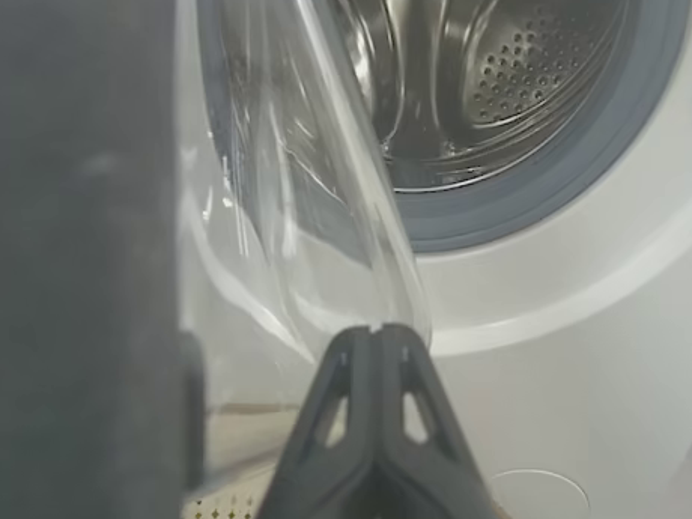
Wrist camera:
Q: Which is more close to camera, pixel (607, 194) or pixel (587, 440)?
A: Pixel (607, 194).
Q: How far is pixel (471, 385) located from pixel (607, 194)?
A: 17.2 centimeters.
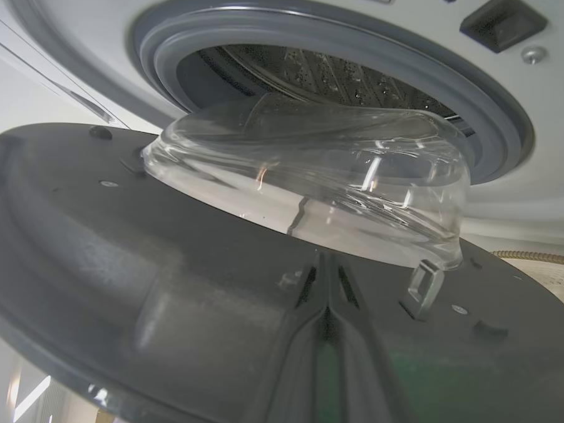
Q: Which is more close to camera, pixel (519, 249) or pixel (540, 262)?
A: Pixel (540, 262).
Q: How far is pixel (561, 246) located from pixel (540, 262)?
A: 3.3 centimeters.
